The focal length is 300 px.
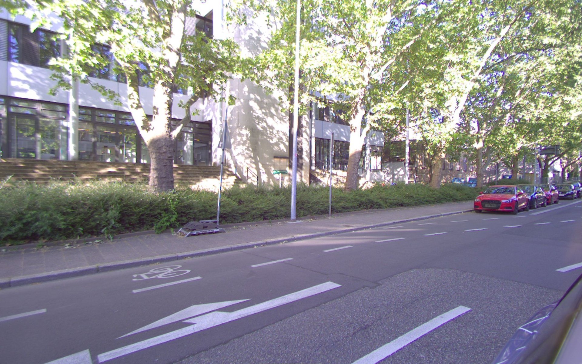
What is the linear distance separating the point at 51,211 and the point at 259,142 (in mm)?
13852

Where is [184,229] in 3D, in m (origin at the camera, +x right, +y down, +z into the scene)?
(-2.73, 1.29, 8.02)

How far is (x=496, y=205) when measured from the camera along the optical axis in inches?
587

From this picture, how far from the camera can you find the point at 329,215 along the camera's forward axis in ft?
39.2

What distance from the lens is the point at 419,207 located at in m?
16.2

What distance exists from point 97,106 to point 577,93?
3742 centimetres

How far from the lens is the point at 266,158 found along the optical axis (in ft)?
65.2

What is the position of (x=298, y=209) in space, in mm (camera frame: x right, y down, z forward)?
(425, 1137, 11395)

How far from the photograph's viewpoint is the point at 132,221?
744cm

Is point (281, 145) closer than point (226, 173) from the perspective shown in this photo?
No

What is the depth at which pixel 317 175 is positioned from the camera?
23.2 m

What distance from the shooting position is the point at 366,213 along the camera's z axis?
509 inches

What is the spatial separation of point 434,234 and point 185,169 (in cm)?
1299

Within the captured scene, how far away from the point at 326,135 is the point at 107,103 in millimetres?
19439

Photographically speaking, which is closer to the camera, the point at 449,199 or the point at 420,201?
the point at 420,201

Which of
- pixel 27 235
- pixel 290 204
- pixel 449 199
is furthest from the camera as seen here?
pixel 449 199

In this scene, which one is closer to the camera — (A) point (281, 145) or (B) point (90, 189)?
(B) point (90, 189)

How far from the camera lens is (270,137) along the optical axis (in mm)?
20043

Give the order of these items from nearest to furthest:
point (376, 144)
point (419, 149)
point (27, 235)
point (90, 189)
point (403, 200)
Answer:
1. point (27, 235)
2. point (90, 189)
3. point (403, 200)
4. point (376, 144)
5. point (419, 149)

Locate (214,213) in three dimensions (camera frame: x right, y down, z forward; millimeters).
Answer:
(-2149, 977, 8877)

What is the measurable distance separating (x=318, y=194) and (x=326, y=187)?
5.97 ft

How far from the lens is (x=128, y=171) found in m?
14.4

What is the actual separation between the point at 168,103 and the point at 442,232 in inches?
342
